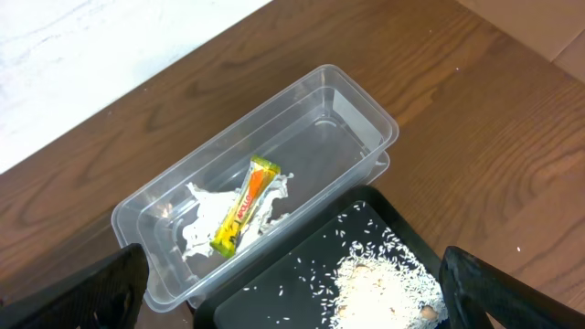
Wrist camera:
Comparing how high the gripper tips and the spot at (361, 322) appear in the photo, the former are higher.
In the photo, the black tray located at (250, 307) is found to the left of the gripper.
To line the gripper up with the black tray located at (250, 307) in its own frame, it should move 2 inches left and 10 inches down.
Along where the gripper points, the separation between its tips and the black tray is 7 inches.
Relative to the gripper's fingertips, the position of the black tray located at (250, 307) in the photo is lower.
